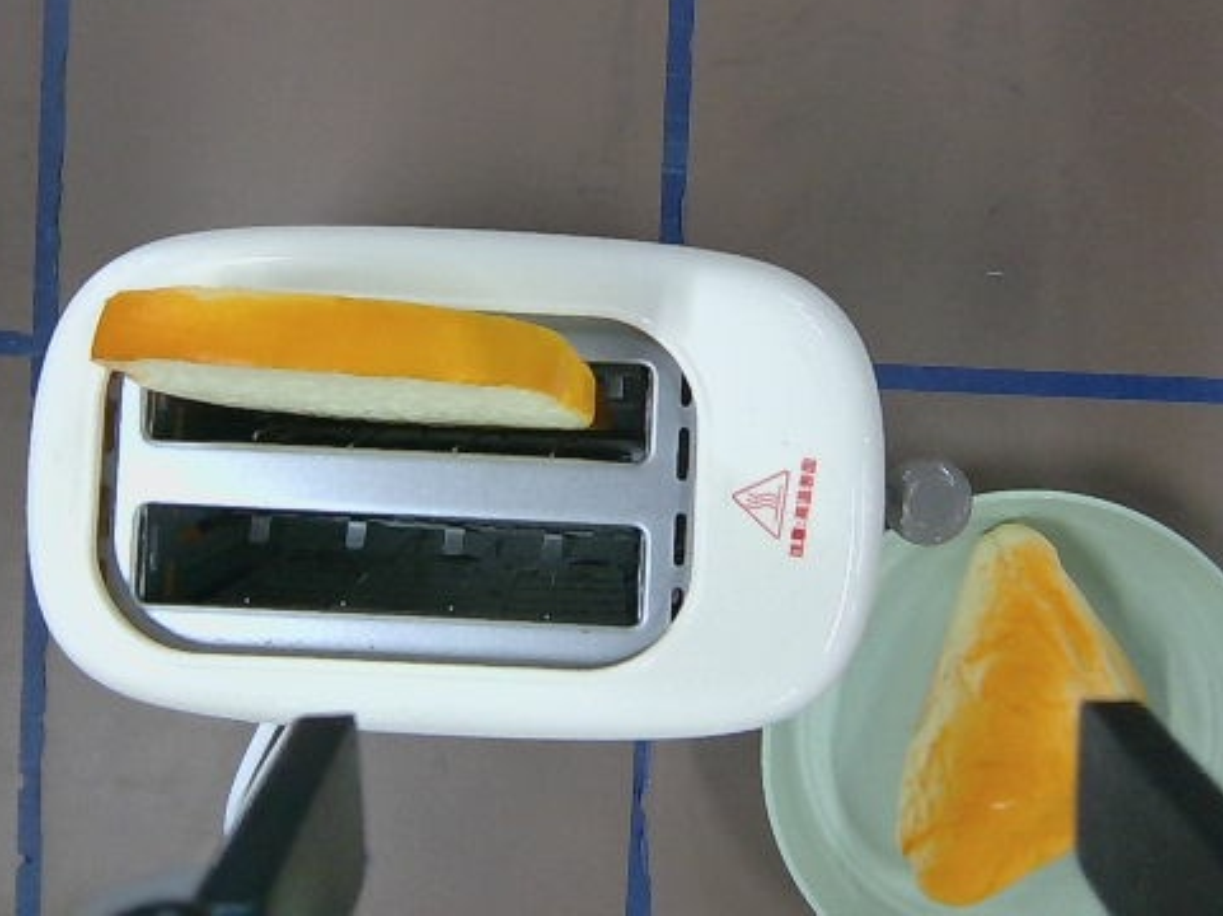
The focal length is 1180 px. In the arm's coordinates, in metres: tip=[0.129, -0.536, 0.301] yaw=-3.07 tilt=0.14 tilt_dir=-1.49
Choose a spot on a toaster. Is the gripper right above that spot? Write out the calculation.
Toaster: at (654, 571)
Spot straight below the gripper: (673, 547)
Error right in the picture ≈ -0.004 m
Error up in the picture ≈ -0.006 m
Picture right, in the arm's axes = (cos(yaw), sin(yaw)) = (cos(-3.07), sin(-3.07)) = (-0.997, -0.072)
Picture up, in the arm's axes = (-sin(yaw), cos(yaw)) = (0.072, -0.997)
Move = error right * picture right + error up * picture up = -0.004 * (-0.997, -0.072) + (-0.006) * (0.072, -0.997) = (0.004, 0.006) m
New position = tip + move = (0.129, -0.536) + (0.004, 0.006) = (0.133, -0.530) m
Distance to move = sqrt(0.004^2 + 0.006^2) = 0.007 m
Lined up (within 0.02 m)? 0.007 < 0.02, so yes
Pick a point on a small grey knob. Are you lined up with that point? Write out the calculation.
Small grey knob: at (931, 497)
Spot straight below the gripper: (673, 547)
Error right in the picture ≈ 0.072 m
Error up in the picture ≈ 0.008 m
Picture right, in the arm's axes = (cos(yaw), sin(yaw)) = (cos(-3.07), sin(-3.07)) = (-0.997, -0.072)
Picture up, in the arm's axes = (-sin(yaw), cos(yaw)) = (0.072, -0.997)
Move = error right * picture right + error up * picture up = 0.072 * (-0.997, -0.072) + 0.008 * (0.072, -0.997) = (-0.071, -0.013) m
New position = tip + move = (0.129, -0.536) + (-0.071, -0.013) = (0.058, -0.549) m
Distance to move = sqrt((-0.071)^2 + (-0.013)^2) = 0.072 m
Lined up (within 0.02 m)? 0.072 >= 0.02, so no
